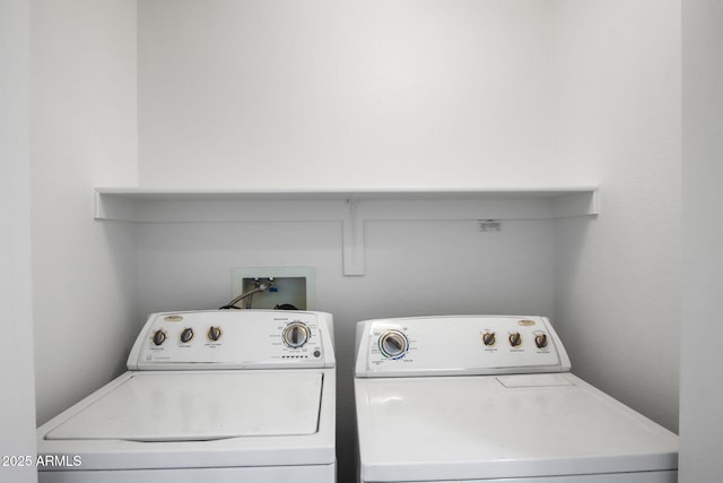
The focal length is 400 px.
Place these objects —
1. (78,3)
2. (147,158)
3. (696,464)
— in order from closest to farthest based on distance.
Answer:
1. (696,464)
2. (78,3)
3. (147,158)

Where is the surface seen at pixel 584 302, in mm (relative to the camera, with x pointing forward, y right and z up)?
(1465, 822, -225)

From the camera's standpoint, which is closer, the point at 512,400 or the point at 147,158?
the point at 512,400

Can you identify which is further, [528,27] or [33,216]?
[528,27]

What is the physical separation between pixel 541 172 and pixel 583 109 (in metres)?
0.30

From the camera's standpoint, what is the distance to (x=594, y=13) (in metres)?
1.37

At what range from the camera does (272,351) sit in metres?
1.31

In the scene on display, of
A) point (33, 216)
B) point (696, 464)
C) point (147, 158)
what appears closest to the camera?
point (696, 464)

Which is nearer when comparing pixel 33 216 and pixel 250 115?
pixel 33 216

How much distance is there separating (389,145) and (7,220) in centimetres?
128

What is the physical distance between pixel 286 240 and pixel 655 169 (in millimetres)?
1260

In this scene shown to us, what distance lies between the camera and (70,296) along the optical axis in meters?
1.21

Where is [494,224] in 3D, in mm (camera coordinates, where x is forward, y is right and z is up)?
(1673, 558, 71)

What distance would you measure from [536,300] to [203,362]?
4.35ft

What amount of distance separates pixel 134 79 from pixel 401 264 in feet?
4.28

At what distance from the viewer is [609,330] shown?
1.32 metres

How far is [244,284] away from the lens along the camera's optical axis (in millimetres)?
1646

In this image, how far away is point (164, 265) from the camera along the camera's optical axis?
1.63 meters

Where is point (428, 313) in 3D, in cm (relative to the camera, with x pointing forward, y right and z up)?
(167, 28, -30)

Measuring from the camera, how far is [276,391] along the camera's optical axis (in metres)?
1.10

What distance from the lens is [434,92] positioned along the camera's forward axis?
1.65m

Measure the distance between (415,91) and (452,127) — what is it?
0.21 meters

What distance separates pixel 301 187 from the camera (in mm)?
1476
